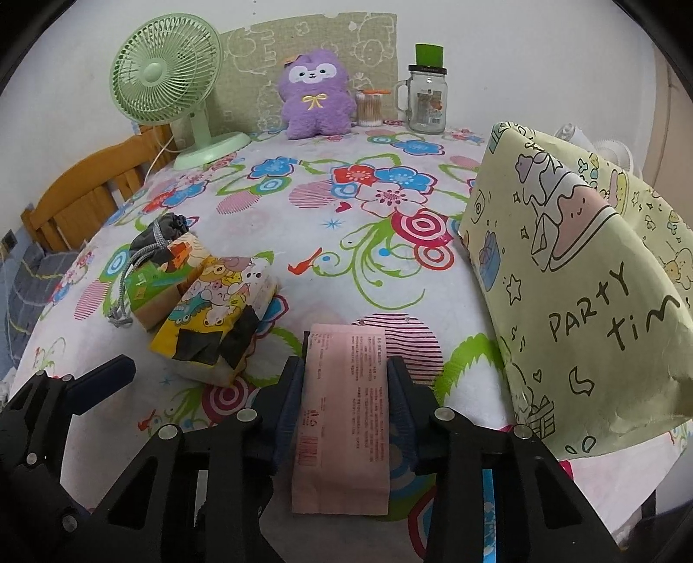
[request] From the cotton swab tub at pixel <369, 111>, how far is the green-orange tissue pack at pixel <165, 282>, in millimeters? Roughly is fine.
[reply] about 503 mm
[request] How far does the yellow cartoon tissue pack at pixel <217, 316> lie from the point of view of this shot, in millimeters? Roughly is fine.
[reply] about 128 mm
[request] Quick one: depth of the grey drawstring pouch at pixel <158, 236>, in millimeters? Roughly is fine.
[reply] about 181 mm
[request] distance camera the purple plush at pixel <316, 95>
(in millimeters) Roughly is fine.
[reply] about 385 mm
